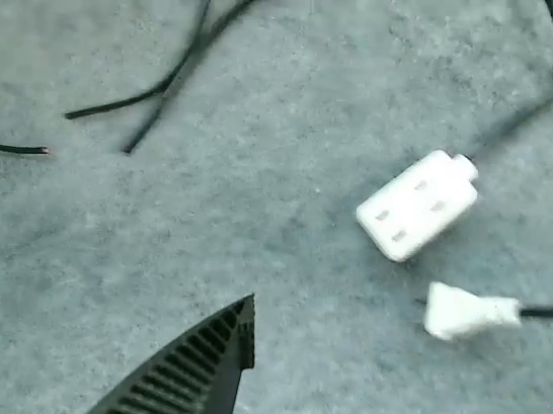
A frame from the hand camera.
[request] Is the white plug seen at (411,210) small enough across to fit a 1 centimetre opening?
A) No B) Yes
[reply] A) No
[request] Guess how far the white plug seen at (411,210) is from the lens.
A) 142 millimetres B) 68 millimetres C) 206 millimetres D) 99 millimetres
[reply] C) 206 millimetres
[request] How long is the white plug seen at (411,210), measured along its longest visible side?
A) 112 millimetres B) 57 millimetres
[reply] B) 57 millimetres
